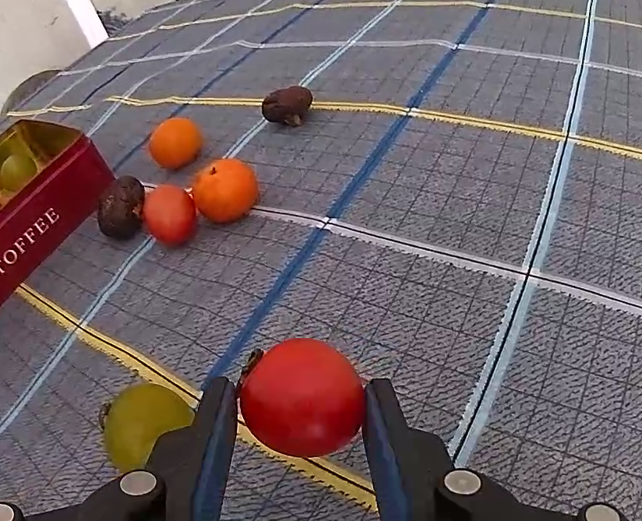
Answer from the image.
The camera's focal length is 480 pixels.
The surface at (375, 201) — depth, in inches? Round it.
It's roughly 10 in from the lens.
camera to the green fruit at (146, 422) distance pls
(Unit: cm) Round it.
Looks like 16 cm.
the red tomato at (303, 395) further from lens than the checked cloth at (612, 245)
No.
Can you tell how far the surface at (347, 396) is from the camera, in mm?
That's 113 mm.
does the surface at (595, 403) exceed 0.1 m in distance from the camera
Yes.
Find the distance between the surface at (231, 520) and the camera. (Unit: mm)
Roughly 152 mm from the viewpoint.
